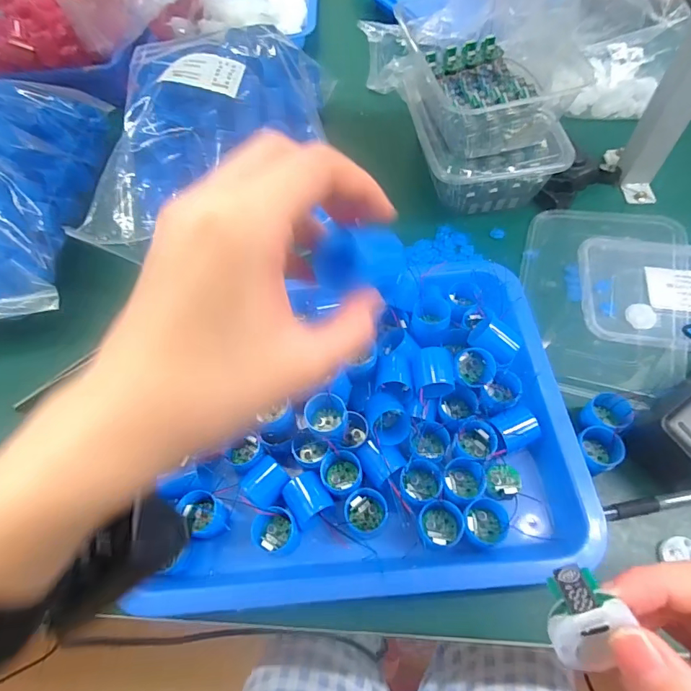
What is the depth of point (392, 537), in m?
0.308
